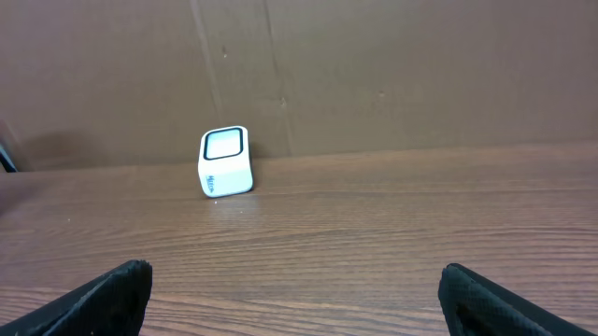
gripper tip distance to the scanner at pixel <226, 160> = 17.3 in
